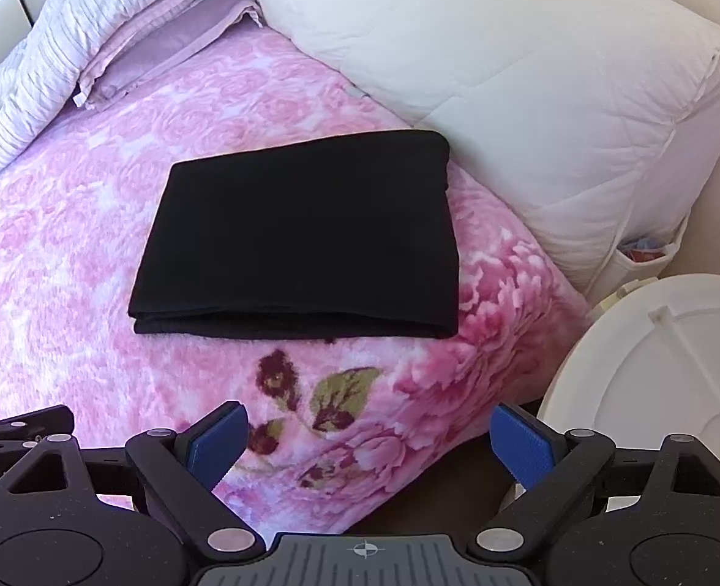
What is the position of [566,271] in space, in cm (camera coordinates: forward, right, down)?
(52.8, 25.6, -2.7)

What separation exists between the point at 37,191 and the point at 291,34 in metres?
0.59

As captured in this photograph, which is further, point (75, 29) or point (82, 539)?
point (75, 29)

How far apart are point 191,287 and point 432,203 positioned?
0.28 metres

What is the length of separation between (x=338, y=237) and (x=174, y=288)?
0.19 metres

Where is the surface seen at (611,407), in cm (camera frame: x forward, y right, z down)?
(36.5, 23.2, 10.5)

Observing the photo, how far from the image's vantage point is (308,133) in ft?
2.13

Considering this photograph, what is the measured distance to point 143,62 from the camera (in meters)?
0.82

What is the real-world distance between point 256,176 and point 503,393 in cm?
42.8

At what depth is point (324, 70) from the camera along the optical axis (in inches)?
29.36

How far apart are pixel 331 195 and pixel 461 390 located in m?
0.26

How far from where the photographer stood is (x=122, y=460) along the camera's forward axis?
7.9cm

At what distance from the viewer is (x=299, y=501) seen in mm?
460

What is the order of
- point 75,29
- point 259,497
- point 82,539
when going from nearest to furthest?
1. point 82,539
2. point 259,497
3. point 75,29

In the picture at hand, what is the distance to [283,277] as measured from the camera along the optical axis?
18.22 inches

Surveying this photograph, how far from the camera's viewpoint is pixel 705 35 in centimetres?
28.4

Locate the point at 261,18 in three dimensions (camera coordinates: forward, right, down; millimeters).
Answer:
(863, -215, -606)

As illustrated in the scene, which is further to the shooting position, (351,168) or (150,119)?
(150,119)

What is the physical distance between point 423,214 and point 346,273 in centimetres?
11.0

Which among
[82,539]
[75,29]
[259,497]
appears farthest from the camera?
[75,29]

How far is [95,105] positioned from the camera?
2.695ft

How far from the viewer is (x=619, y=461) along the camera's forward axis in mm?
77

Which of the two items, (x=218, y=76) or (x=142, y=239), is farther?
(x=218, y=76)
